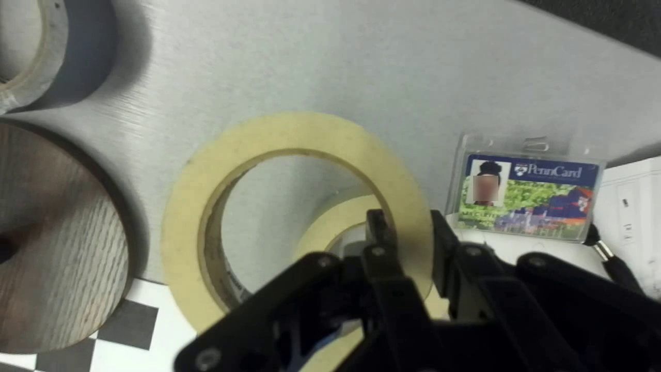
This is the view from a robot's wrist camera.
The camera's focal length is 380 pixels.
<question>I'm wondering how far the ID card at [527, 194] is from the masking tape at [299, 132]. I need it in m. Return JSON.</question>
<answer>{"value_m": 0.191}</answer>
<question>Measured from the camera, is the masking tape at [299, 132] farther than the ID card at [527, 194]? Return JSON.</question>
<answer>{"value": false}</answer>
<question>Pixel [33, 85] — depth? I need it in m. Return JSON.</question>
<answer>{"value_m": 0.198}</answer>
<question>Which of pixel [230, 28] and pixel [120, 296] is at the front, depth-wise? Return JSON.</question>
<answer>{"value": "pixel [230, 28]"}</answer>
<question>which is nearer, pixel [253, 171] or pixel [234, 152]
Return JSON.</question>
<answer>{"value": "pixel [234, 152]"}</answer>
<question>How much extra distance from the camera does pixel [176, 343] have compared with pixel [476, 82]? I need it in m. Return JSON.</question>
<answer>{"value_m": 0.054}</answer>
